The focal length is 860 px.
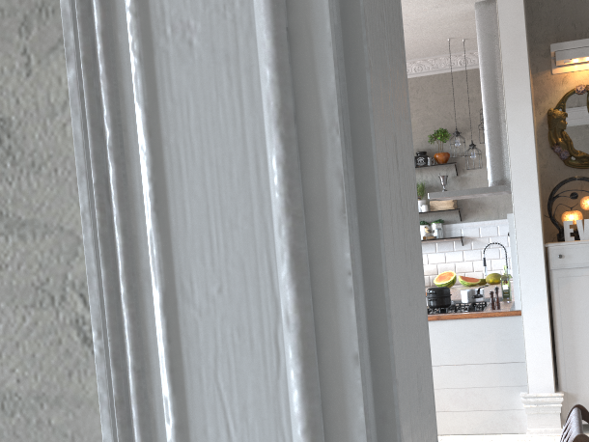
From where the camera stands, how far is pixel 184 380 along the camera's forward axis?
59cm

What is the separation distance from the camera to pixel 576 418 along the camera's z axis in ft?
10.2

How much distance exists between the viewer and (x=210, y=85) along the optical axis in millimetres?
586

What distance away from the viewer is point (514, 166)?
5.78 meters

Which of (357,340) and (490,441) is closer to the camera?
(357,340)

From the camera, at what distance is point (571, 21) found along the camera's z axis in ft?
20.1

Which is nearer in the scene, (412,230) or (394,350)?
(394,350)

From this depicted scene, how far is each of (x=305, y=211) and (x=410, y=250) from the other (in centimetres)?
14

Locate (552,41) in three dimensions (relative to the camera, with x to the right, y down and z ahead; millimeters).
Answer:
(1828, -1270, 6157)

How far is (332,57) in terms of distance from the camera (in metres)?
0.57

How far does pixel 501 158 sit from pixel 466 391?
84.5 inches

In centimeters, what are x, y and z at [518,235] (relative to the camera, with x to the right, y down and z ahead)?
(151, 10, 577)

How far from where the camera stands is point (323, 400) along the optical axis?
567mm

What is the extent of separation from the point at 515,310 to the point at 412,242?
535 cm

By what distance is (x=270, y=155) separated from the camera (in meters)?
0.57

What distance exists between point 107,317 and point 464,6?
7118 mm

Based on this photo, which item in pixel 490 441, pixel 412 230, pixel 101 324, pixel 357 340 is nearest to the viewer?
pixel 357 340

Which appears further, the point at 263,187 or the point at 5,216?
the point at 5,216

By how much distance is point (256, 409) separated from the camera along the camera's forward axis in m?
0.58

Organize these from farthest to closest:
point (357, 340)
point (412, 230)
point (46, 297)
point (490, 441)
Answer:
point (490, 441) > point (412, 230) > point (46, 297) > point (357, 340)

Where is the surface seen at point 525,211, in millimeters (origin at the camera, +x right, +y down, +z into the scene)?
(1550, -59, 5756)

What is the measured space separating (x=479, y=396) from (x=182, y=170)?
561 cm

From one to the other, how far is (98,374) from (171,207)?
0.13m
